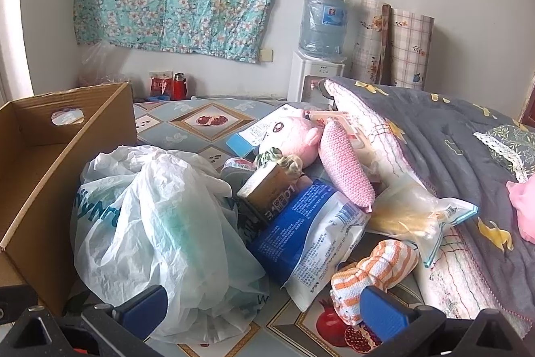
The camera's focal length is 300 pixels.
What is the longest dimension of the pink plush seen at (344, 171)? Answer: About 4.0 in, I think.
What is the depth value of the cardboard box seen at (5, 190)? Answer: About 15.5 in.
